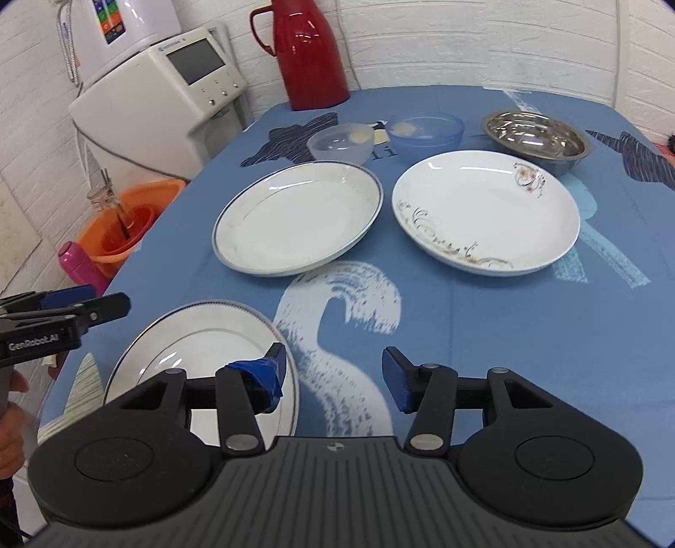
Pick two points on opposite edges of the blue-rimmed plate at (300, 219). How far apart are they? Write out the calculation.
Actual size ≈ 17.8 cm
Opposite edges: (214, 251), (381, 187)
Size in pixels = √((381 − 214)² + (251 − 187)²) = 179 px
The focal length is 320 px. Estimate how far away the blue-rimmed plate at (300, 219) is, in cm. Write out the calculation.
Distance from the camera = focal length × actual size ÷ size in pixels = 320 × 17.8 ÷ 179 = 31.8 cm
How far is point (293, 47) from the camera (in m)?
0.530
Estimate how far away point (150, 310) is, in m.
0.301
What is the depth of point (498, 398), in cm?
7.1
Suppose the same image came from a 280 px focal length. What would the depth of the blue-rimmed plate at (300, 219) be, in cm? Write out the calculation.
Distance from the camera = focal length × actual size ÷ size in pixels = 280 × 17.8 ÷ 179 = 27.8 cm
